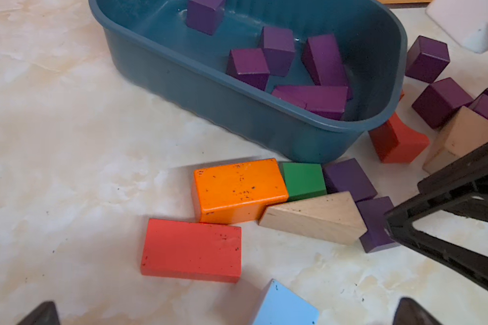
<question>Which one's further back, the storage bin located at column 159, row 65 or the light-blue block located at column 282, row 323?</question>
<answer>the storage bin</answer>
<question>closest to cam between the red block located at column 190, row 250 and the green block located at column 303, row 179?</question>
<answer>the red block</answer>
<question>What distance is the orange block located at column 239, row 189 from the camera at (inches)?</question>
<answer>8.3 inches</answer>
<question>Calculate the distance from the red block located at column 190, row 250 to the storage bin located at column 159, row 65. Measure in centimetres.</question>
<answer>12.2 centimetres</answer>
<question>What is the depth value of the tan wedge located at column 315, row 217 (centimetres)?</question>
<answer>20.7 centimetres</answer>
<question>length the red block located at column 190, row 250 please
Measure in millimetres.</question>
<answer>59 millimetres</answer>
